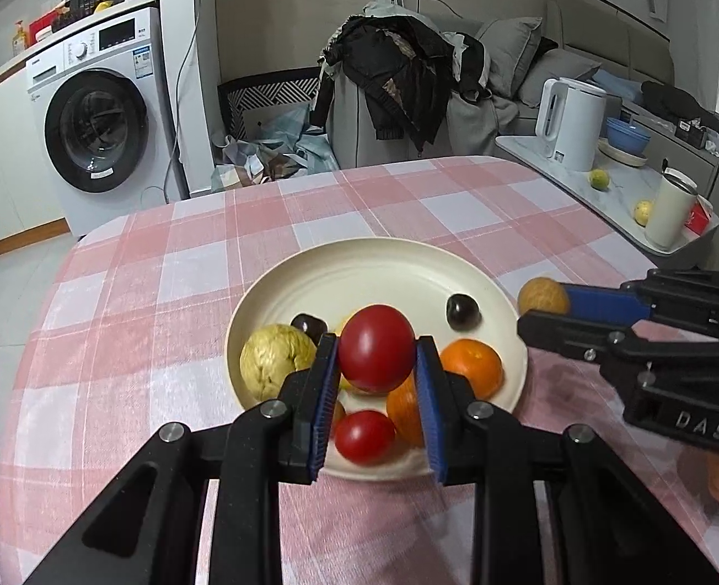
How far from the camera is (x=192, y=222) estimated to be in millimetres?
361

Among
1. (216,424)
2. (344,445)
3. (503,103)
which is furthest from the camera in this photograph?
(503,103)

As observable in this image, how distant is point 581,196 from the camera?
23.12 inches

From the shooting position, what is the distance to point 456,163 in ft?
1.543

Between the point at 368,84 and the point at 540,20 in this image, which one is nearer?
the point at 368,84

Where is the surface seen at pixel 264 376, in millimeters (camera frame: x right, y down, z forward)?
(-50, 45, 172)

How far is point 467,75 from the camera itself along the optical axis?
0.985 meters

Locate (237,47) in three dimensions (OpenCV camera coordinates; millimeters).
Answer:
(-610, -1150, 1241)

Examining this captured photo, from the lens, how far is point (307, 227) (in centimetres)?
35.1

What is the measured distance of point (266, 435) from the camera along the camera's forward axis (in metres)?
0.074

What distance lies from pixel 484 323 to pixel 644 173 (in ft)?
3.376

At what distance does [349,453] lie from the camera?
6.23 inches

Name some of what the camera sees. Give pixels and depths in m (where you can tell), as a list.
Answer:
- bumpy yellow-green fruit (276, 356): 0.175 m
- white kettle (574, 123): 0.624 m
- counter (2, 74)
- cream plate (386, 270): 0.283 m
- red tomato (376, 355): 0.109 m

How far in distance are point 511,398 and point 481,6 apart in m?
2.050

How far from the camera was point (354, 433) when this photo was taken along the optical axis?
16.0cm

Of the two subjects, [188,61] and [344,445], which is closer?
[344,445]

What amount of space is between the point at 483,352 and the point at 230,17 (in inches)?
68.86

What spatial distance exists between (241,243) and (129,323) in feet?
0.462
